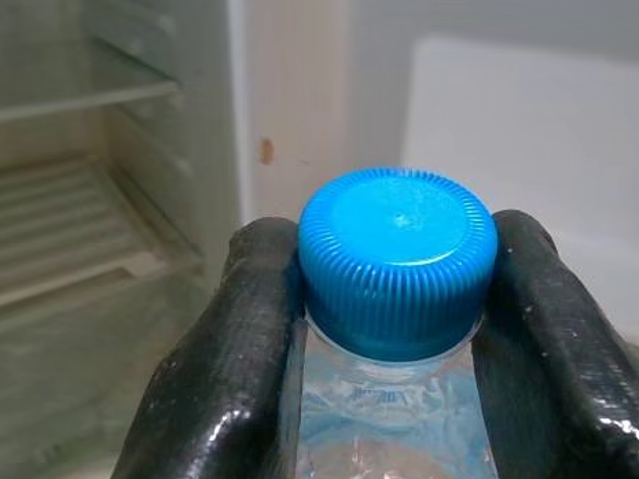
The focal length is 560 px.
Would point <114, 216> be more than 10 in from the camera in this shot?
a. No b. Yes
b.
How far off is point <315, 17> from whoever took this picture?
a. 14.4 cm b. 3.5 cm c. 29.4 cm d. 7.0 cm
c.
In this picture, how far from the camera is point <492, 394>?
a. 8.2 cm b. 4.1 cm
a.
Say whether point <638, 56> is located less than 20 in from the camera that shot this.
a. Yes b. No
a.
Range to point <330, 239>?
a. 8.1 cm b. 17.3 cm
a.
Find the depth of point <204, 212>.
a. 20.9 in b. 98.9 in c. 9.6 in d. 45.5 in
a.
